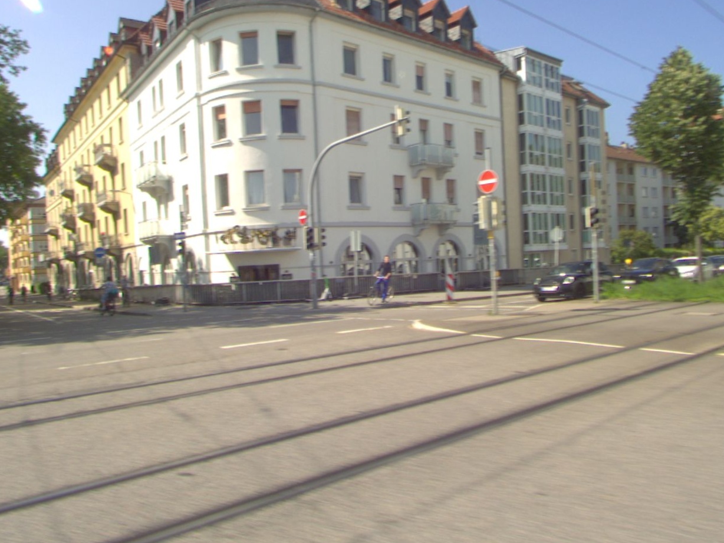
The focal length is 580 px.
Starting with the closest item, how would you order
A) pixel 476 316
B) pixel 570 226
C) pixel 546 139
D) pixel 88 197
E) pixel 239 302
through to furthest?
pixel 476 316, pixel 239 302, pixel 546 139, pixel 570 226, pixel 88 197

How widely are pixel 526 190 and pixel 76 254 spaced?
156ft

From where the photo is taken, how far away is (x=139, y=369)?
8620mm

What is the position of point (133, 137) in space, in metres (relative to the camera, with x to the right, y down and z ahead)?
(-16.58, -9.32, 41.36)

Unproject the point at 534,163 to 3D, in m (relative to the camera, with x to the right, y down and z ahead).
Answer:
(12.44, -7.56, 42.11)

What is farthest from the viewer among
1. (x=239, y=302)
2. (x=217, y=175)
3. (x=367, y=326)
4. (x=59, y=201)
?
(x=59, y=201)

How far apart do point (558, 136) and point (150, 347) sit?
3972 cm

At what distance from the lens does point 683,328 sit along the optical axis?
11.6 meters

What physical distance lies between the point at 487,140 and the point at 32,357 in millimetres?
34188

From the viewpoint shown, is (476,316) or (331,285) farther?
(331,285)

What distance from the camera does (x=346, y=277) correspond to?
26806 millimetres

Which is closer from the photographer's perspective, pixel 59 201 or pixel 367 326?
pixel 367 326

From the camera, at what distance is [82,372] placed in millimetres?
8390

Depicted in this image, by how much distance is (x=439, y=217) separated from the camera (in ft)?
113

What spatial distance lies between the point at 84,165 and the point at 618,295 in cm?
5418

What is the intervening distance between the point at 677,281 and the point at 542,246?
60.7 ft

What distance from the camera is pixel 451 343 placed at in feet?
34.4

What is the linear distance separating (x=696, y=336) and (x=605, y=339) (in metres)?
1.68

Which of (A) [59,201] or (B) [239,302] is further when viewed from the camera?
(A) [59,201]

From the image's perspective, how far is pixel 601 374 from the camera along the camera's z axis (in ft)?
24.0

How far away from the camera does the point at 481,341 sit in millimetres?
10698

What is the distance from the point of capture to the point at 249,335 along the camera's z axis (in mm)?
13162

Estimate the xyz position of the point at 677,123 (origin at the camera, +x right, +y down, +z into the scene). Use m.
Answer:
(12.72, -5.74, 23.64)
